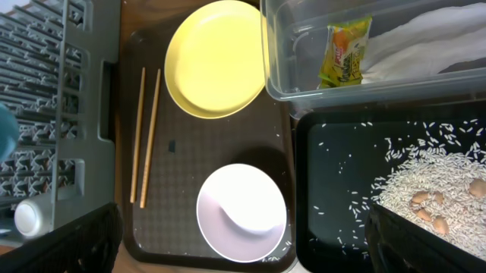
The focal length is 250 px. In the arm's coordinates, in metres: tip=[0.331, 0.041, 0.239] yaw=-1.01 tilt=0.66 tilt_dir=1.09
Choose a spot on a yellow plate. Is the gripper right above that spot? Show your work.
Yellow plate: pixel (213, 71)
Where the gripper would land: (310, 185)
Offset right in the picture ~ -0.142 m
Offset up in the picture ~ 0.172 m
Picture right, in the arm's axes = (cos(yaw), sin(yaw)) = (cos(-1.01), sin(-1.01)) = (0.532, -0.847)
Picture up, in the arm's axes = (-sin(yaw), cos(yaw)) = (0.847, 0.532)
Move = offset right * picture right + offset up * picture up = -0.142 * (0.532, -0.847) + 0.172 * (0.847, 0.532) = (0.070, 0.212) m
New position = tip + move = (0.331, 0.041) + (0.070, 0.212) = (0.401, 0.253) m
Distance to move = sqrt(0.070**2 + 0.212**2) = 0.223 m
Lined up (within 0.02 m)? 0.223 >= 0.02, so no
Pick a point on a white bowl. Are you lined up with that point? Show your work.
White bowl: pixel (241, 211)
Where the gripper would land: (310, 185)
Offset right in the picture ~ -0.095 m
Offset up in the picture ~ -0.039 m
Picture right, in the arm's axes = (cos(yaw), sin(yaw)) = (cos(-1.01), sin(-1.01)) = (0.532, -0.847)
Picture up, in the arm's axes = (-sin(yaw), cos(yaw)) = (0.847, 0.532)
Move = offset right * picture right + offset up * picture up = -0.095 * (0.532, -0.847) + (-0.039) * (0.847, 0.532) = (-0.084, 0.060) m
New position = tip + move = (0.331, 0.041) + (-0.084, 0.060) = (0.247, 0.101) m
Distance to move = sqrt((-0.084)**2 + 0.060**2) = 0.103 m
Lined up (within 0.02 m)? 0.103 >= 0.02, so no
